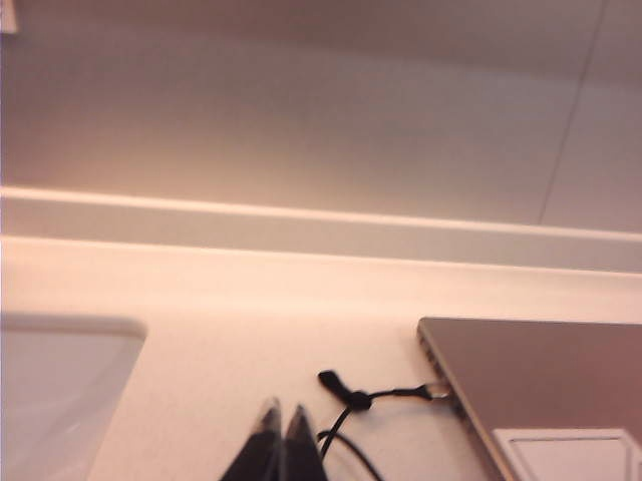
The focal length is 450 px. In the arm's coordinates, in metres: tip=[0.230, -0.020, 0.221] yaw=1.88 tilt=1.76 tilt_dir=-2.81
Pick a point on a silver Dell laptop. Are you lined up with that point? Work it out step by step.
Silver Dell laptop: pixel (547, 393)
Spot straight below the gripper: below the image
Offset right in the image ≈ 0.173 m
Offset up in the image ≈ 0.197 m
Image right, in the arm's axes = (cos(yaw), sin(yaw)) = (cos(1.88), sin(1.88)) = (-0.304, 0.953)
Image up, in the arm's axes = (-sin(yaw), cos(yaw)) = (-0.953, -0.304)
Move = offset right · image right + offset up · image up = 0.173 · (-0.304, 0.953) + 0.197 · (-0.953, -0.304) = (-0.240, 0.105) m
Goal = tip + move = (0.230, -0.020) + (-0.240, 0.105) = (-0.010, 0.085) m
Distance to move = √((-0.240)² + 0.105²) = 0.262 m
Lined up (within 0.02 m)? 0.262 ≥ 0.02, so no
